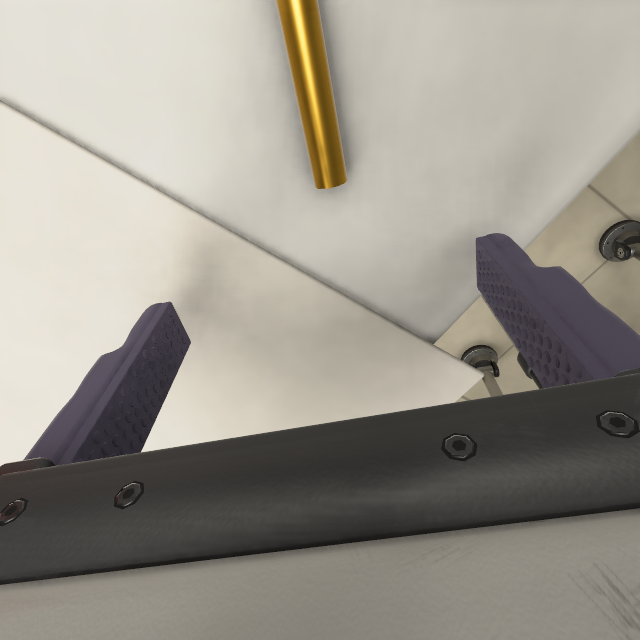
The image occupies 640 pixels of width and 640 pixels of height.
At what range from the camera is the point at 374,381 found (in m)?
0.20

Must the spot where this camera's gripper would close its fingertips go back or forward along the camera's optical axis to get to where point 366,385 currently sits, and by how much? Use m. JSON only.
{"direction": "forward", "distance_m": 0.051}

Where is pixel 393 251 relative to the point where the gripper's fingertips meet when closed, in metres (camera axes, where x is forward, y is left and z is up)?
(0.016, -0.029, 0.018)

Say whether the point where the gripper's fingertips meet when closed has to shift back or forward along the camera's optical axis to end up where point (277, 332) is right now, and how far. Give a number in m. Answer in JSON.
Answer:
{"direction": "forward", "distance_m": 0.034}

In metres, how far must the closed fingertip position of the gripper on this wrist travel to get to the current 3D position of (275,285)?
0.03

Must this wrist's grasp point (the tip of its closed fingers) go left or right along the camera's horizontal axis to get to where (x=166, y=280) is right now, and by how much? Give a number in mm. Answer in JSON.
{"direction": "left", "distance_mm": 65}

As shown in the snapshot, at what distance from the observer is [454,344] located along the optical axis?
1.11m

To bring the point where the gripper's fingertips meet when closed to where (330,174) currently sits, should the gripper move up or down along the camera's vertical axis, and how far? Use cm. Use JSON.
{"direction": "up", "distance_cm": 4.0}

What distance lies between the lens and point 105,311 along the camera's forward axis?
18.1 centimetres

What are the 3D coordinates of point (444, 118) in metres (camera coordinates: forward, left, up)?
(0.141, -0.043, 0.069)

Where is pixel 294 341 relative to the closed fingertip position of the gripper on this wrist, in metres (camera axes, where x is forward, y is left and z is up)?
(0.037, 0.012, -0.020)

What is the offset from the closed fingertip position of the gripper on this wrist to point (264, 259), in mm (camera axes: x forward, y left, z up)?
(15, 23, 15)

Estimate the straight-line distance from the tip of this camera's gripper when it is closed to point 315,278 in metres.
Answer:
0.02

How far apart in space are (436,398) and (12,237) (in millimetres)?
200

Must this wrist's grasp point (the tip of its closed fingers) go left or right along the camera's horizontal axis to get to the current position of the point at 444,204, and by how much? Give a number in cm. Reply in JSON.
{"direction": "right", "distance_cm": 4.7}

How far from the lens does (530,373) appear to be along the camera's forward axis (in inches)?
26.51

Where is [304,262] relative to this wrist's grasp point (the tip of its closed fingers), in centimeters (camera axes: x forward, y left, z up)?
(1.9, 0.7, 1.4)

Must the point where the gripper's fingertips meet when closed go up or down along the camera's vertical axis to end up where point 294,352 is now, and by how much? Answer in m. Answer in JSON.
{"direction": "down", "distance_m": 0.025}

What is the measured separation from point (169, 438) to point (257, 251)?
125 mm

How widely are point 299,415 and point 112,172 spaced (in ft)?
0.46
